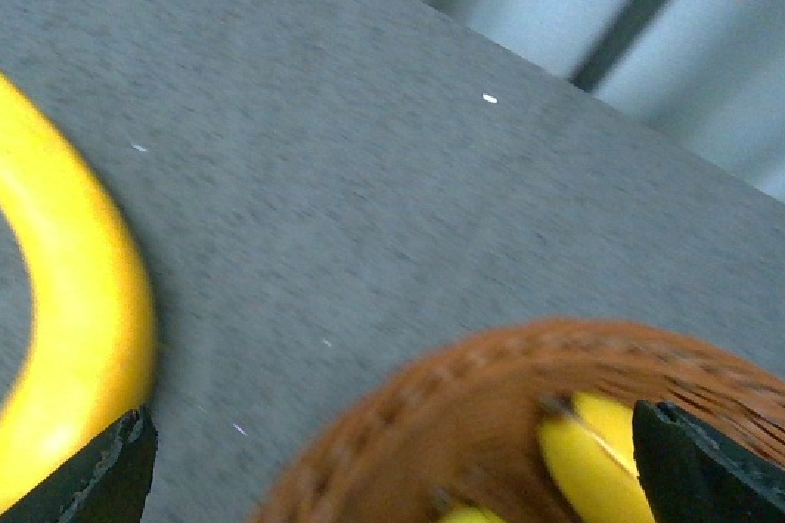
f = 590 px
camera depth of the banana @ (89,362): 18 centimetres.
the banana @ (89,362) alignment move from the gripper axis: 8 centimetres to the left; 4 centimetres down.
